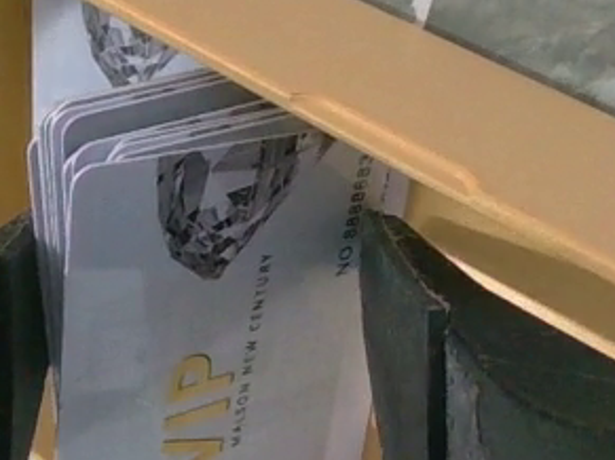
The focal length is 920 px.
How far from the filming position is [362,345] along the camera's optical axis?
0.166 meters

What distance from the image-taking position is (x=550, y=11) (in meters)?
0.135

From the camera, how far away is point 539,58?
0.458ft

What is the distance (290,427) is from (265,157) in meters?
0.057

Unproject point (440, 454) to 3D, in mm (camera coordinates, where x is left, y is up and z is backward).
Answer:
(-12, -21, -92)

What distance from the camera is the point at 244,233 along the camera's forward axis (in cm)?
13.7

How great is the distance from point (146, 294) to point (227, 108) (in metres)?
0.029

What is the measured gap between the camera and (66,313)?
12.7 centimetres

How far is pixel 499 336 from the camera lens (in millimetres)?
92

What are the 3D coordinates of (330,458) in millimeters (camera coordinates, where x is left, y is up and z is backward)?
(-4, -42, -178)

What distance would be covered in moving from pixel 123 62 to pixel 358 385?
72mm

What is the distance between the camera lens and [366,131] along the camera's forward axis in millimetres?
118

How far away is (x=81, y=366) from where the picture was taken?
133 millimetres

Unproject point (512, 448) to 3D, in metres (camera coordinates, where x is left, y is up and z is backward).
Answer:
(-0.014, -0.015, -0.067)

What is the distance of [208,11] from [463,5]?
4.0 centimetres

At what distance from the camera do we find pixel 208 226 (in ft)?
0.436

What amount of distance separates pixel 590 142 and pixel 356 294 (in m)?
0.048
